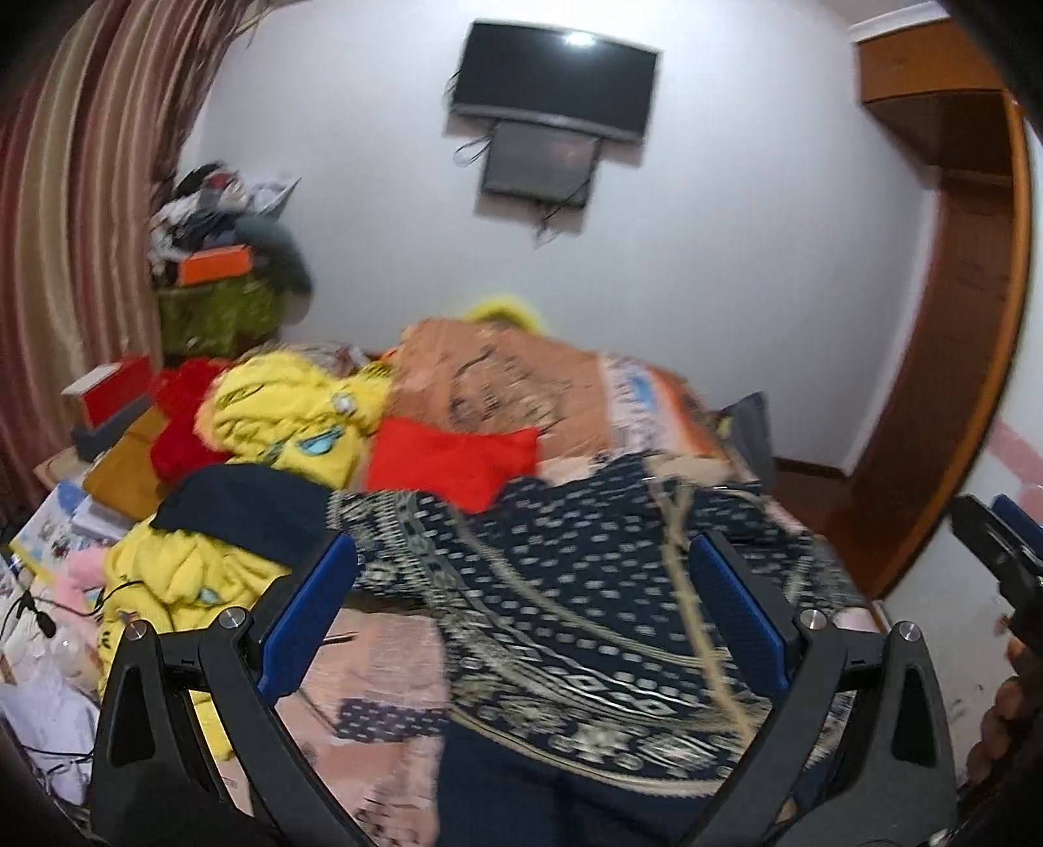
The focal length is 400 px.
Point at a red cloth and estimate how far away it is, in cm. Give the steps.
Position in the image: (450, 463)
Edges: (369, 458), (535, 472)
Size in pixels = sqrt((535 - 369)^2 + (472 - 458)^2) = 167 px
Actual size ≈ 21.8 cm
Depth = focal length * actual size / size in pixels = 400 * 21.8 / 167 = 52.2 cm
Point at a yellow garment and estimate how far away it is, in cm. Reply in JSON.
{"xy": [294, 417], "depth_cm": 48.8}
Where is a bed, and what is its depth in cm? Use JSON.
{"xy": [385, 659], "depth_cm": 29.4}
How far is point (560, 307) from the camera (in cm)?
154.6
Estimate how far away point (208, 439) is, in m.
0.437
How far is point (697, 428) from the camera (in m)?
0.805
